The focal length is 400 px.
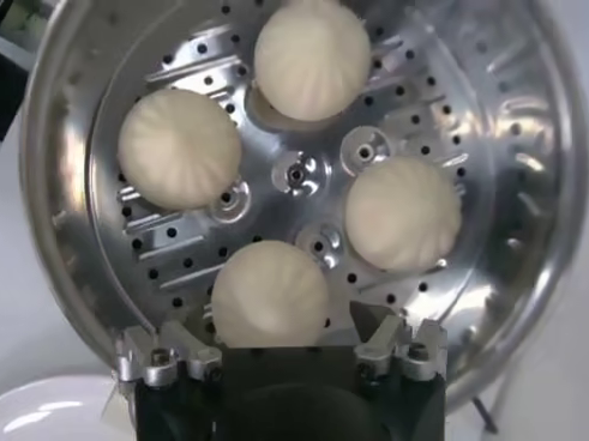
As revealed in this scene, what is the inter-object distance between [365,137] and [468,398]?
6.69 inches

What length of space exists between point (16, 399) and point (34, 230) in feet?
0.907

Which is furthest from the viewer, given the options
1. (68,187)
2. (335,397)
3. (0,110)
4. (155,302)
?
(0,110)

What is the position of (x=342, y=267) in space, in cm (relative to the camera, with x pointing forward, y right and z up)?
(27.6, 3.3, -3.3)

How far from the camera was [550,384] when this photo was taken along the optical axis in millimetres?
439

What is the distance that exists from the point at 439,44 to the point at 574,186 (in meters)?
0.125

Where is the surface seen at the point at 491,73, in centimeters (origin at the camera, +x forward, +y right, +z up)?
(25.9, 12.4, 9.3)

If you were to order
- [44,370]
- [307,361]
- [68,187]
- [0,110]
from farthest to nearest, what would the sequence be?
[0,110] > [44,370] > [68,187] > [307,361]

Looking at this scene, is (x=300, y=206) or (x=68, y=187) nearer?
(x=68, y=187)

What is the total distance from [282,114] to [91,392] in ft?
1.054

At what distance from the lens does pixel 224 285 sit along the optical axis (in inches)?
9.87

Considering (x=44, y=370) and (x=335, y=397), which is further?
(x=44, y=370)

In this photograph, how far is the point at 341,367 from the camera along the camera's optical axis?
158 millimetres

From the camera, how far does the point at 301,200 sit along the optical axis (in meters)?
0.273

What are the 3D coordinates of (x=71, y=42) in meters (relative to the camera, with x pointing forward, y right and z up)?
(0.200, -0.117, 0.094)

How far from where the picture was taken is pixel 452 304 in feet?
0.906

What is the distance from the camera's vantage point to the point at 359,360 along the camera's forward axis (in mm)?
157

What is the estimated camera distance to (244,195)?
0.270 metres

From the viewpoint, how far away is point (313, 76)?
238mm

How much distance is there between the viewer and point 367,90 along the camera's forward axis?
27.9 centimetres

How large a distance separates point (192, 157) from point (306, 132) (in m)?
0.087

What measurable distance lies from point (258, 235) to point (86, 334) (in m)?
0.122

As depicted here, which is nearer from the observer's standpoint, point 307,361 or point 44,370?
point 307,361
